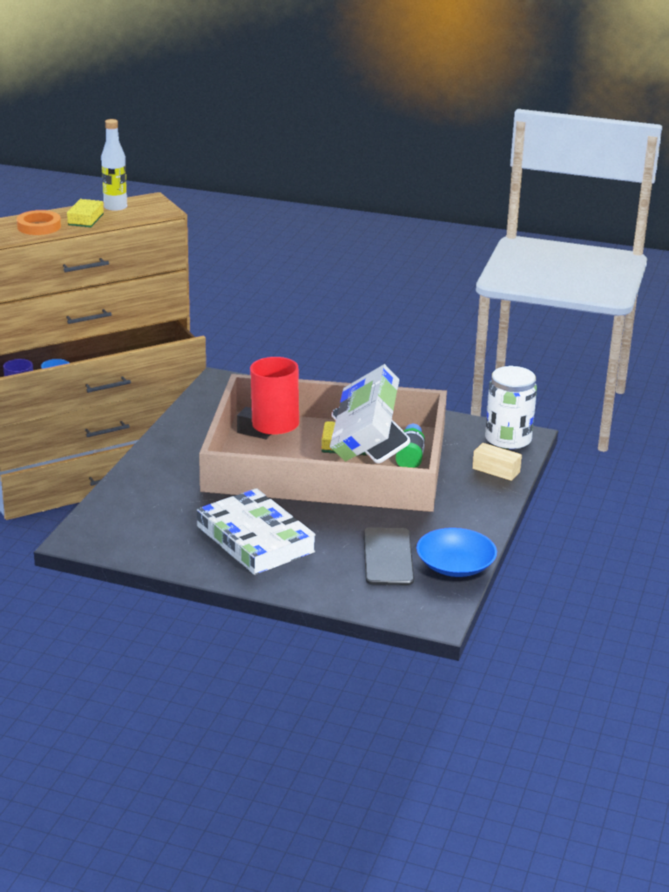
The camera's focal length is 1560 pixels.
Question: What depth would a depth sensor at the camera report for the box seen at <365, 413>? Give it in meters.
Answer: 2.66

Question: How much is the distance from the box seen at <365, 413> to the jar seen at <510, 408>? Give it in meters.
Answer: 0.29

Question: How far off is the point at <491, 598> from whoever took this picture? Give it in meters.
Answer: 3.87

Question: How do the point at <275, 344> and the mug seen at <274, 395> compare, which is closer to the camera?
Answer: mug seen at <274, 395>

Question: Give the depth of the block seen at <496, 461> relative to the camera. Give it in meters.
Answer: 2.73

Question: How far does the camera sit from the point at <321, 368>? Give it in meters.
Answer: 4.94

